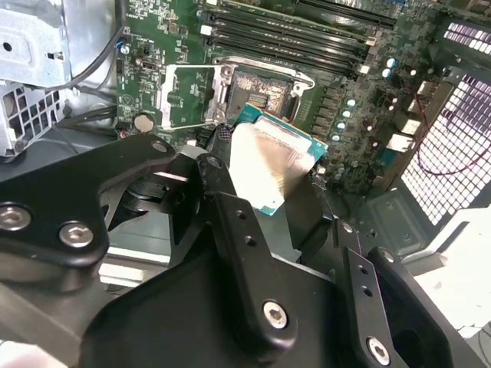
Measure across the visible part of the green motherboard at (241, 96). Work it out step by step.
Actual size ≈ 29.4 cm
Edges: (118, 96), (407, 96)
Size in pixels = 407 - 118 = 289 px
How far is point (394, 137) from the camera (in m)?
0.302
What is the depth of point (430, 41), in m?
0.276
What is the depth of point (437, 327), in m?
0.085
